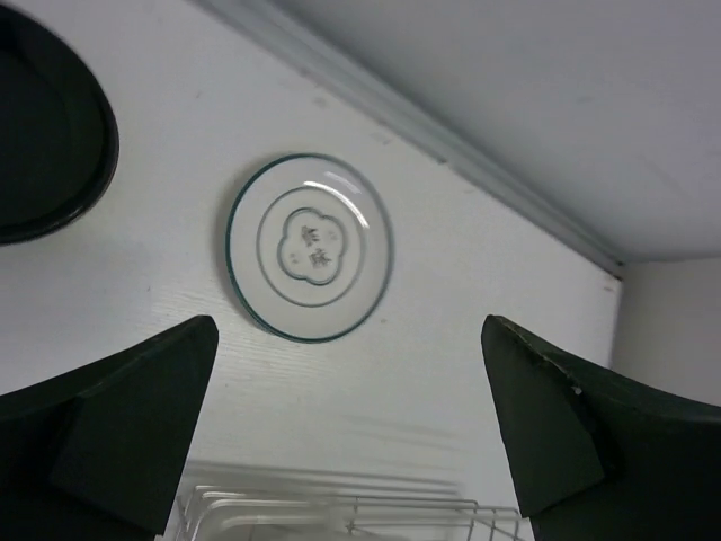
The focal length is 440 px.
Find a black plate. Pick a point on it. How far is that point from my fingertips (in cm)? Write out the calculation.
Where the fingertips would meet: at (346, 325), depth: about 14.9 cm
Black plate: at (45, 147), depth: about 27.3 cm
Forward = object depth - fingertip depth = 27.3 - 14.9 = 12.4 cm
Right of the fingertips: about -19.4 cm
Down from the fingertips: about -9.8 cm
Straight-line distance = sqrt(forward^2 + right^2 + down^2) = sqrt(12.4^2 + (-19.4)^2 + (-9.8)^2) = 25.0 cm
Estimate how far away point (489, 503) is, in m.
0.587
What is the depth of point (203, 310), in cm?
36.6
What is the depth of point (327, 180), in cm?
43.1
